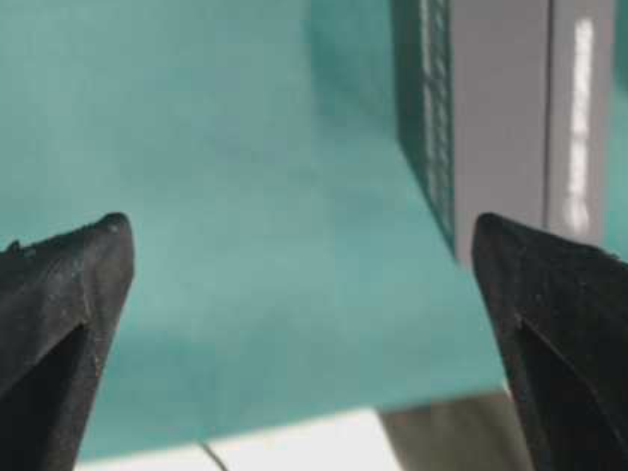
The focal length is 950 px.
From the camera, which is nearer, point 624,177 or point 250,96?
point 250,96

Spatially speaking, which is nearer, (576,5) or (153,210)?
(576,5)

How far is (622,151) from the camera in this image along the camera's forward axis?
0.428 metres

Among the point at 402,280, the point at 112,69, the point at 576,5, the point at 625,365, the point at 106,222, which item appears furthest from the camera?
the point at 402,280

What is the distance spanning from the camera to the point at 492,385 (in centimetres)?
48.6

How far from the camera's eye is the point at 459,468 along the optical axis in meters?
0.512

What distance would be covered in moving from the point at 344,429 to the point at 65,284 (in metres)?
0.357

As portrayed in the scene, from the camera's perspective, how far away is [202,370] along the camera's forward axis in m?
0.448

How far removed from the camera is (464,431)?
0.500 m

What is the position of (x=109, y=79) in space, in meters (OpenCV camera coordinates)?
(-0.078, -0.060, 0.363)

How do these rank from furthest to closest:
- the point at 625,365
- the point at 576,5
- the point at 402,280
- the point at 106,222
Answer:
the point at 402,280, the point at 576,5, the point at 106,222, the point at 625,365

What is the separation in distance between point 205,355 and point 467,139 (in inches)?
7.51

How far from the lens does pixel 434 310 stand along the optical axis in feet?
1.495

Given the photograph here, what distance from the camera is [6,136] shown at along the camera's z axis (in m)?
0.368

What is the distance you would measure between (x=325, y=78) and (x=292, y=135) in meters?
0.028

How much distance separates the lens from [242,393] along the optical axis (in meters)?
0.460

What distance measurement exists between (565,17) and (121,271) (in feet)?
0.584

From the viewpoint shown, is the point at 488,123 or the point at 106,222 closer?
the point at 106,222

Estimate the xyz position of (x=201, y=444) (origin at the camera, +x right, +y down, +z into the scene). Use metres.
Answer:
(-0.056, 0.103, 0.472)

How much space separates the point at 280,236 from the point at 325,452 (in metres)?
0.133

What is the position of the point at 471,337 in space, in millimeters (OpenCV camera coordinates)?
(77, 50, 468)

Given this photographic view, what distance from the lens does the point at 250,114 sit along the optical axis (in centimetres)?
38.3

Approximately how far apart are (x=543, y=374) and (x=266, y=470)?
0.366m
